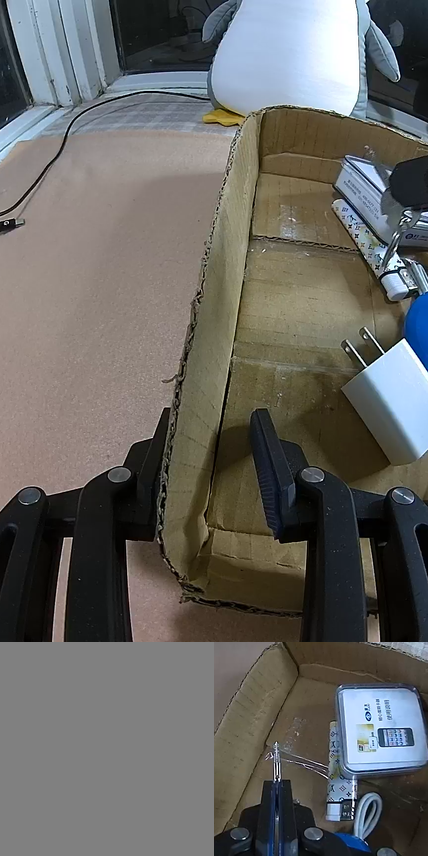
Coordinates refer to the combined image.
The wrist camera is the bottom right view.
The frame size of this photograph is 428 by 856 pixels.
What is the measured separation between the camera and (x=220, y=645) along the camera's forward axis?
0.915ft

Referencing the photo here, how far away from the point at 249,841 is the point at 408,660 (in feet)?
0.502

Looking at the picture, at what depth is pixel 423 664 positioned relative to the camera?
0.150 metres

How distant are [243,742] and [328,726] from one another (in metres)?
0.076

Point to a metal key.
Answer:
(276, 761)

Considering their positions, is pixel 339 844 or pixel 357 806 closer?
pixel 339 844

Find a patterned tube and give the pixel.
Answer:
[334, 767]

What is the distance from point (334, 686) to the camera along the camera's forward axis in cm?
22.1

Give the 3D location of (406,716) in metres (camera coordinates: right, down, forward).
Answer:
(0.066, -0.023, 0.169)

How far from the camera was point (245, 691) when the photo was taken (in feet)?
0.580

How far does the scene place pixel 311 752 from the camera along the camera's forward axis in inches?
8.14

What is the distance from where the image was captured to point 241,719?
7.18 inches

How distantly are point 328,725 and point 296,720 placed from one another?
0.031 metres

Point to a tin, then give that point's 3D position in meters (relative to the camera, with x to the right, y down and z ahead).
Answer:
(383, 729), at (0.046, -0.013, 0.166)

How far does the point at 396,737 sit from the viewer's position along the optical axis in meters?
0.164

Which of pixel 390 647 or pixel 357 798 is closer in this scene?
pixel 390 647

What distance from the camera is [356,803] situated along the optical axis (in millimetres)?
175

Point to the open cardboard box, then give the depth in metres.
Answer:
(215, 741), 0.164 metres

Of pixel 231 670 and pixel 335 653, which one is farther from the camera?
pixel 231 670

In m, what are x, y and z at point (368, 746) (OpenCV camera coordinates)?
(0.034, -0.001, 0.162)

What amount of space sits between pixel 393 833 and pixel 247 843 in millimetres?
136
